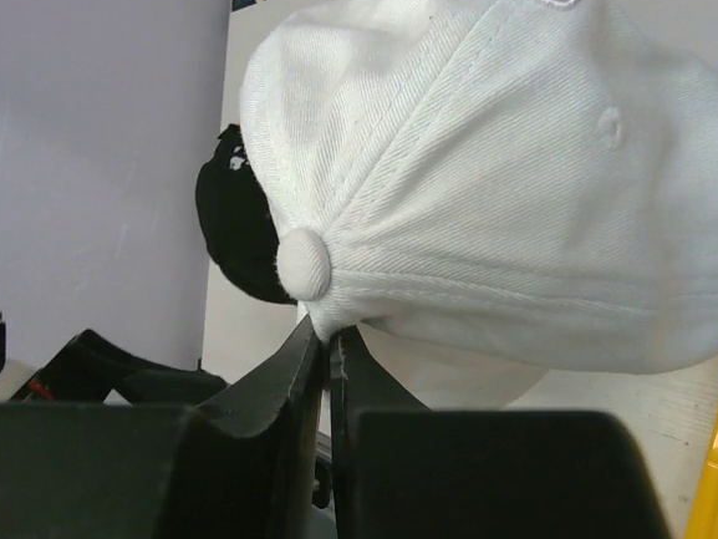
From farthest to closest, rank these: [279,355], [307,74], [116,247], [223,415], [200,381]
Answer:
[116,247] → [200,381] → [307,74] → [279,355] → [223,415]

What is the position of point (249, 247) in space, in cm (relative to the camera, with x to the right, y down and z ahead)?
(-10.3, -2.1, 45.5)

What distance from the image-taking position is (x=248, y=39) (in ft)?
2.761

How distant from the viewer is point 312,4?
73.2 centimetres

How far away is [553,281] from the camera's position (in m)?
0.118

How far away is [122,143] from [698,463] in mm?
882

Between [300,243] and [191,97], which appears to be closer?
[300,243]

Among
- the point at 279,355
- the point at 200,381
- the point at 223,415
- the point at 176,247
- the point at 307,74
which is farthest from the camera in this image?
the point at 176,247

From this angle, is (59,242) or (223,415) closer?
(223,415)

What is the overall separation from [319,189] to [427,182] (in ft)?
0.085

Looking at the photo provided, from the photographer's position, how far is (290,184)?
0.404 feet

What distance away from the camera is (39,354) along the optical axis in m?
0.769

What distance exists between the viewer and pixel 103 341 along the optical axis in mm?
384

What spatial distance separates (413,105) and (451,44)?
1.9 centimetres

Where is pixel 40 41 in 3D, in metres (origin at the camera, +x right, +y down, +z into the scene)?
(-0.470, -0.336, 0.701)

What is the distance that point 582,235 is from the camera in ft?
0.391

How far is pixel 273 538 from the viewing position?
0.065 metres

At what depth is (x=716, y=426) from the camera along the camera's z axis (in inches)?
15.92

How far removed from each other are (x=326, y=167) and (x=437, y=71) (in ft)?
0.111

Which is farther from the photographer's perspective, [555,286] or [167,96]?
[167,96]

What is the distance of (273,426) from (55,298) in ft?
2.817

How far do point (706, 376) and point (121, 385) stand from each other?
48.4cm

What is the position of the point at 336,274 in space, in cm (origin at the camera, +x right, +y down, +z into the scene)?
(-0.5, 0.1, 11.2)
